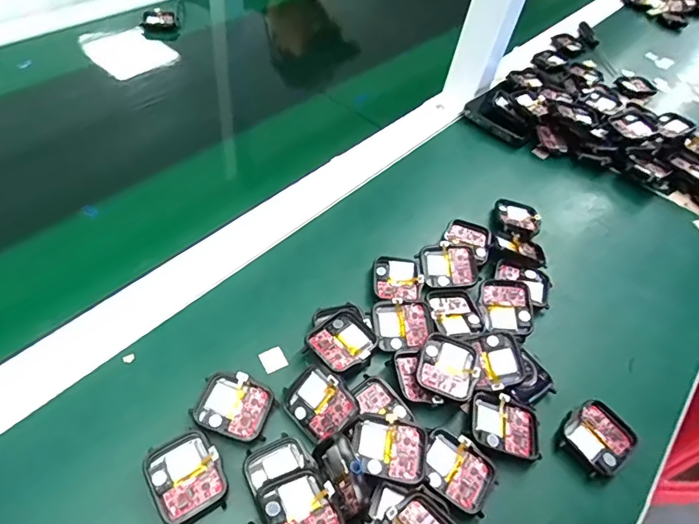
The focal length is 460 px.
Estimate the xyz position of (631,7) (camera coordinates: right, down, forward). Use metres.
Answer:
(0.486, -0.441, 0.834)

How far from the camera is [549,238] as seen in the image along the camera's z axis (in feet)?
1.359

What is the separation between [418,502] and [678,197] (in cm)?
42.5

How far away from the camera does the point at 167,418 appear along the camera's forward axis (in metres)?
0.281

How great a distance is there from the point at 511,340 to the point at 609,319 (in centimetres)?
11.2

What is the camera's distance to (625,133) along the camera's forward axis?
1.608 feet

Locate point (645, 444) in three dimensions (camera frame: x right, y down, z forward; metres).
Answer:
(0.186, 0.115, 0.304)

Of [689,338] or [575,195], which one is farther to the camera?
[575,195]

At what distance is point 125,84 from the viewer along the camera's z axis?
970 mm

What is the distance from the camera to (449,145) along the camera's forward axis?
486 mm

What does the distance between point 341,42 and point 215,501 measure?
1299 mm

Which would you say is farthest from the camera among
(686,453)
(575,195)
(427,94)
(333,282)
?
(686,453)

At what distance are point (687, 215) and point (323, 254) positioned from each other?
0.373m

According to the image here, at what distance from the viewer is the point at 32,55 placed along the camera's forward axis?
0.878 m

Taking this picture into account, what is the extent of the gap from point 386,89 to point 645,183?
0.414m

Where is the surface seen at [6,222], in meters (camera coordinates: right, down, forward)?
(-0.730, -0.084, 0.923)

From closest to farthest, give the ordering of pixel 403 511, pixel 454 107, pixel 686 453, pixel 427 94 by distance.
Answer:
pixel 403 511 < pixel 454 107 < pixel 427 94 < pixel 686 453

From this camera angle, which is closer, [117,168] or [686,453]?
[686,453]

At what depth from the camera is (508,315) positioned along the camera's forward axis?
34.9 centimetres

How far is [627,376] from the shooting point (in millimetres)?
346

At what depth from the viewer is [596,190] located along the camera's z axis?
18.86 inches

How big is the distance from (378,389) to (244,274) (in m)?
0.133

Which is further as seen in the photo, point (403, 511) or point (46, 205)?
point (46, 205)
